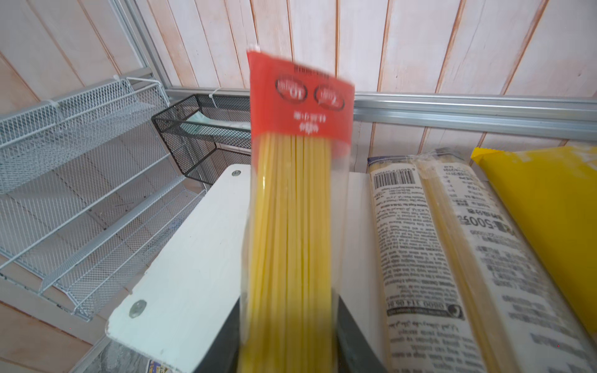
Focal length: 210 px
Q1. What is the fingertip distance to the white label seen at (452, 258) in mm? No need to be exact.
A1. The gap is 106 mm.

